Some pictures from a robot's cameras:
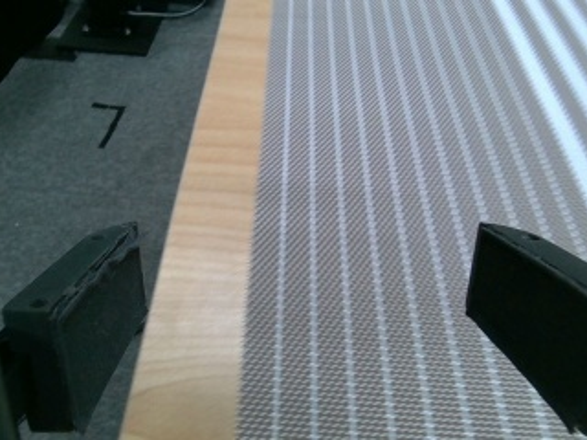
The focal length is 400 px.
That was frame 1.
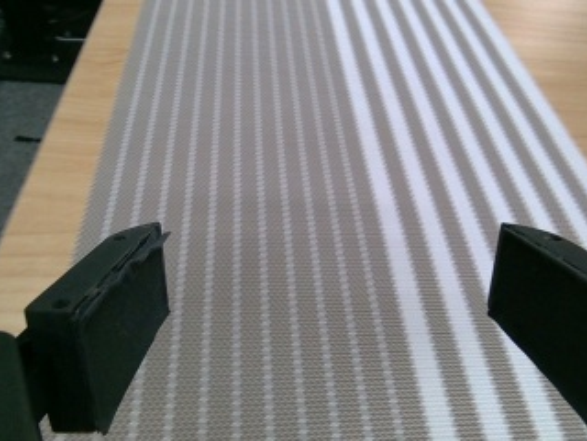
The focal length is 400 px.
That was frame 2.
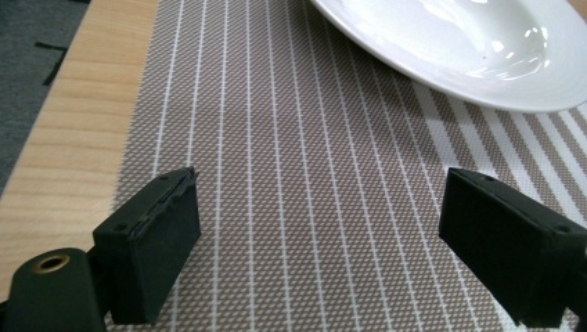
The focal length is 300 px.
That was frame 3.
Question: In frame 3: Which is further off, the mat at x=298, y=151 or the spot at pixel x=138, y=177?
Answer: The mat at x=298, y=151.

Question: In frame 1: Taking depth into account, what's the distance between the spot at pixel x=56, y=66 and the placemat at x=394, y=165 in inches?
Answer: 54.2in.

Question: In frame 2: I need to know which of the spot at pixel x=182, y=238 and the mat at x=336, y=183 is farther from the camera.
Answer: The mat at x=336, y=183.

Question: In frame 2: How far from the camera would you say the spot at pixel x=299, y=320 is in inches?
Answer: 7.0in.

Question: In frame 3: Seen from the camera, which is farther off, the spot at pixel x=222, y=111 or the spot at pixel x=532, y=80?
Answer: The spot at pixel x=532, y=80.

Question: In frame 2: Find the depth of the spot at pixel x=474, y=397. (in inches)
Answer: 6.5in.

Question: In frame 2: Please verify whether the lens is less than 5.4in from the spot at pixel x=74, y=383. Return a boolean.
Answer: True

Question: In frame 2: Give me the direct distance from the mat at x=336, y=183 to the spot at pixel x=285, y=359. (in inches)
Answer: 4.0in.

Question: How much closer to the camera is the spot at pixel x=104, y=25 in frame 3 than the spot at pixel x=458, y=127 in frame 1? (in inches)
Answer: 2.3in.

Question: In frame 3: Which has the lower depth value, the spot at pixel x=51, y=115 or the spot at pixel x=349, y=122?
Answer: The spot at pixel x=51, y=115.

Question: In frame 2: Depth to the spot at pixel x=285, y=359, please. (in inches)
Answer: 6.6in.

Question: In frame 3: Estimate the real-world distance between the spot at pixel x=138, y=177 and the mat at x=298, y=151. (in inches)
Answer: 2.7in.

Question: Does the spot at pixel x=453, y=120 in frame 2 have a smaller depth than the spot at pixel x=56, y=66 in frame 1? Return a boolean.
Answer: True

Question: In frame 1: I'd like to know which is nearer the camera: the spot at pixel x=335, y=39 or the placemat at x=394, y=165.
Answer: The placemat at x=394, y=165.

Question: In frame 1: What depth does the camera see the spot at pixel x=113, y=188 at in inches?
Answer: 38.6in.

